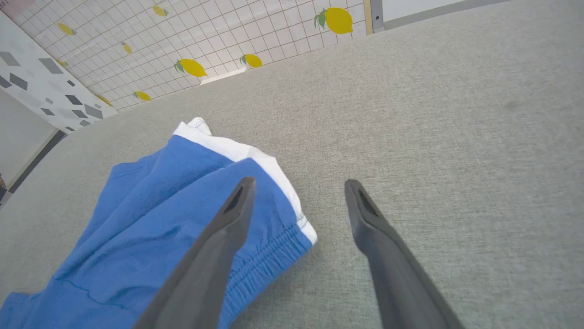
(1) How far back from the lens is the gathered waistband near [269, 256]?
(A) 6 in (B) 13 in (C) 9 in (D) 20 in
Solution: (A) 6 in
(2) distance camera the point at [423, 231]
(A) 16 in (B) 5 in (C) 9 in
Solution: (B) 5 in
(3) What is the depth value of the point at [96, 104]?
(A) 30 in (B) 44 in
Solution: (B) 44 in
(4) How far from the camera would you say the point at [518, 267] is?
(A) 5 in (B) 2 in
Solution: (A) 5 in
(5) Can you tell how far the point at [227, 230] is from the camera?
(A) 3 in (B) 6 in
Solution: (A) 3 in
